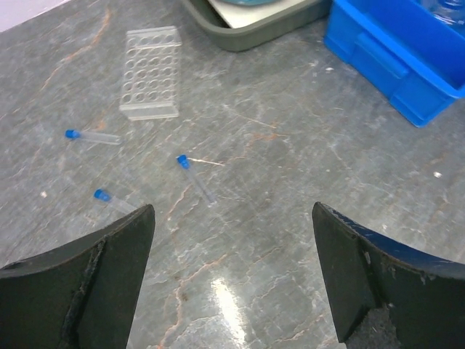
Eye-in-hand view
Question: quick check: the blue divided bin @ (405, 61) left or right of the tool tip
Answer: right

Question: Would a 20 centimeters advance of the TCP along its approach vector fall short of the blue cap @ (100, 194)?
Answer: no

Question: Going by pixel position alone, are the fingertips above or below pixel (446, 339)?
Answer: above

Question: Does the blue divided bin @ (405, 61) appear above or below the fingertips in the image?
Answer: above

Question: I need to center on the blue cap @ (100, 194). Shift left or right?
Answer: left

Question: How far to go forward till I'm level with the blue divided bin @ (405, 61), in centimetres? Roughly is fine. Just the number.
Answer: 22

